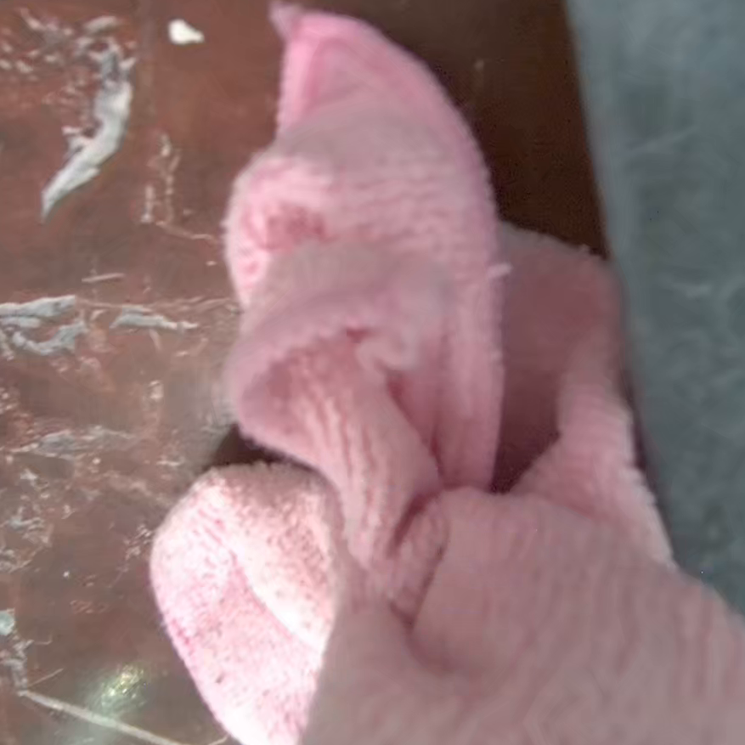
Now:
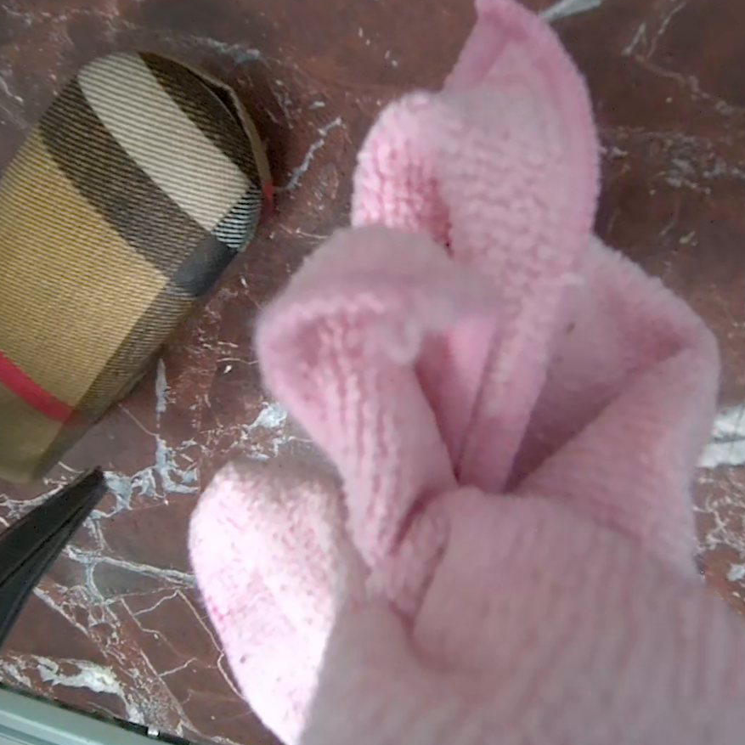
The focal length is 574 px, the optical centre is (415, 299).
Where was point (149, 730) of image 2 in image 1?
out of view
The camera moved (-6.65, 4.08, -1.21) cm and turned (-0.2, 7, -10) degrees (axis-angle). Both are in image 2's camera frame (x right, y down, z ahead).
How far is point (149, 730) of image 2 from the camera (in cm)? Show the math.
Match in image 1: out of view, so can't triangulate
Depth by eye ≈ 28.2 cm
